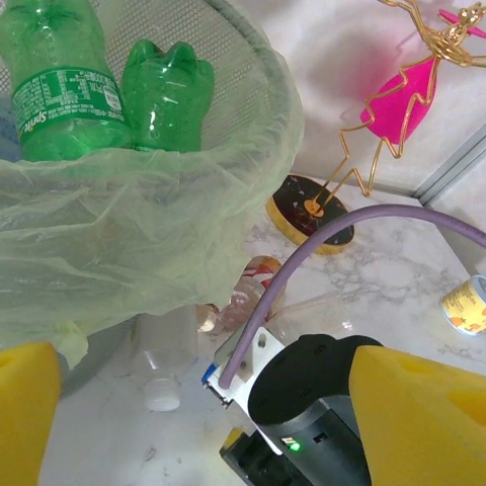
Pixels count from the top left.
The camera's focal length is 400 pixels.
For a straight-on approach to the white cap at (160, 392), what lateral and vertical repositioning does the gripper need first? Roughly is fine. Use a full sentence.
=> For a straight-on approach to the white cap at (160, 392), shift the end effector 2 inches to the left and 8 inches down.
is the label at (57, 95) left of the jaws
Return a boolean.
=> true
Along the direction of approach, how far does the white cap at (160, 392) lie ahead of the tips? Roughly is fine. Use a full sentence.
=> Projected onto the approach axis, the distance from the fingertips to the white cap at (160, 392) comes to 6 inches.
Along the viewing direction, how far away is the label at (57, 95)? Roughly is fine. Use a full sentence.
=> The camera is separated from the label at (57, 95) by 8 inches.
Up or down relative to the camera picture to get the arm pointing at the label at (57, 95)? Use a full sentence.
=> In my own camera frame, to point at the label at (57, 95) I have to go up.
